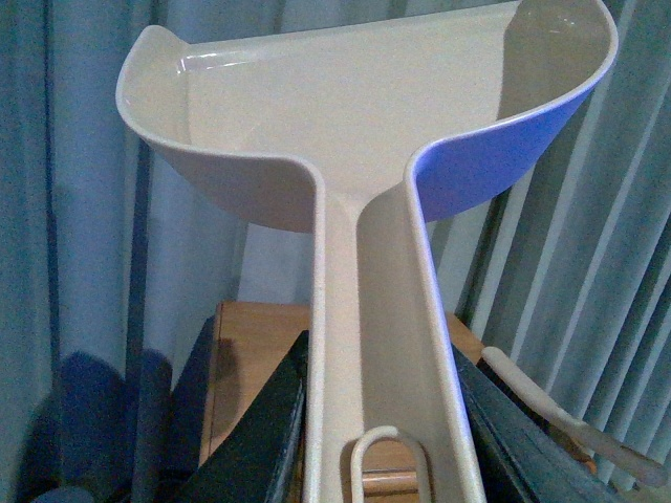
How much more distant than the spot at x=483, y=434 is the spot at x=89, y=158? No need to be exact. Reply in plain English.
I'd say 506 mm.
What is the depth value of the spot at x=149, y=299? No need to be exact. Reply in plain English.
That's 675 mm.
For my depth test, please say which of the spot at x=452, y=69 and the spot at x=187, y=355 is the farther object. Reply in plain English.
The spot at x=187, y=355 is further.
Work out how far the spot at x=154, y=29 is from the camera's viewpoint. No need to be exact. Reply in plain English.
223 mm from the camera.
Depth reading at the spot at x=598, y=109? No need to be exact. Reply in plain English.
Maybe 723 mm.
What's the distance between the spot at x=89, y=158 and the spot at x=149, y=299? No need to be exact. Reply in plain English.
They're about 231 mm apart.
